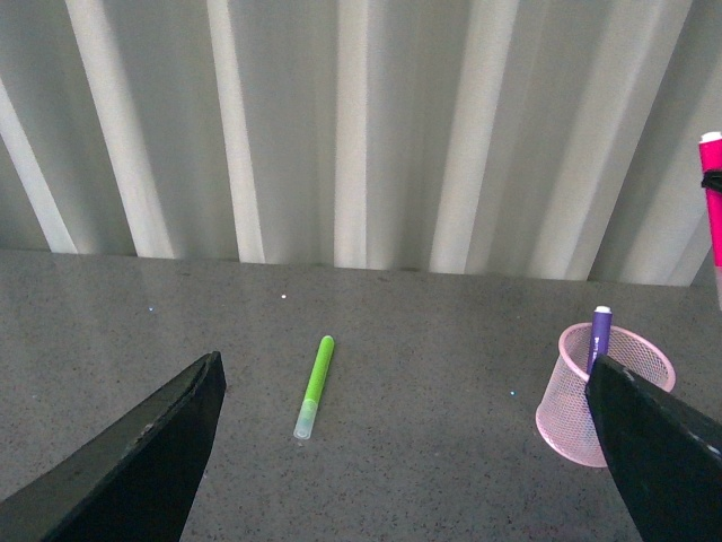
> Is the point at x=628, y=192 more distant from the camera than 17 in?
Yes
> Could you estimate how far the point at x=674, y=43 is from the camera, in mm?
509 mm
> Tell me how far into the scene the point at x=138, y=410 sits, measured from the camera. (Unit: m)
0.077 m
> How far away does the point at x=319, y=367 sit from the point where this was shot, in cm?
47.7 cm
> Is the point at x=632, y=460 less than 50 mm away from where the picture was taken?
No
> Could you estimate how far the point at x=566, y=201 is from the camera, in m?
0.626 m
